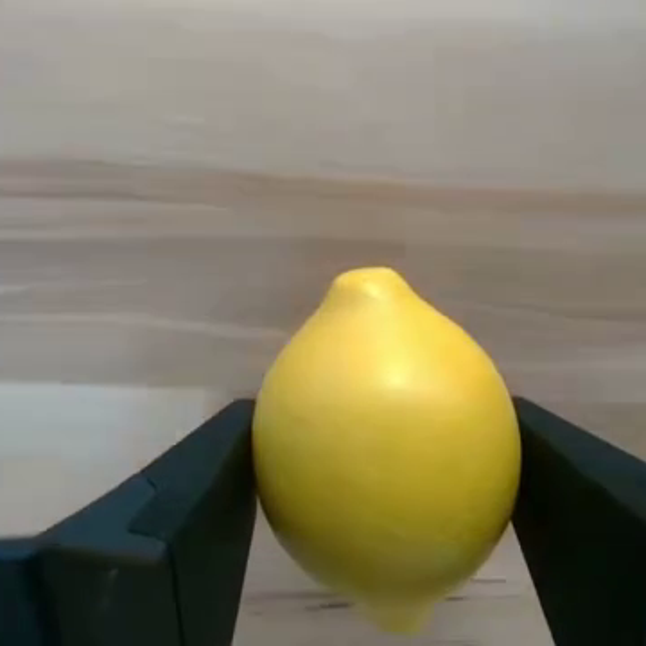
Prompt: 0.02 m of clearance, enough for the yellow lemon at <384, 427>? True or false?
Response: false

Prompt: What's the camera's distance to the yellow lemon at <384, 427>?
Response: 80 mm

